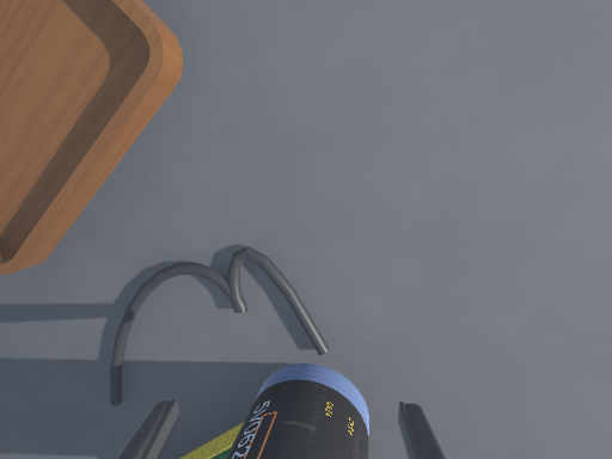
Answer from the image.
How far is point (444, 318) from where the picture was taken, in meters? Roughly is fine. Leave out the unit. 0.18
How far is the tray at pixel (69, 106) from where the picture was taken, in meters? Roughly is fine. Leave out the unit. 0.19
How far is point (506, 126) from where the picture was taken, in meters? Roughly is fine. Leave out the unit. 0.16
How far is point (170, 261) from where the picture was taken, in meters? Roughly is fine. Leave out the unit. 0.21
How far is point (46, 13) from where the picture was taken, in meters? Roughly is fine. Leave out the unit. 0.19
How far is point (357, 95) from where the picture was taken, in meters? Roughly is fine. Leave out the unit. 0.17
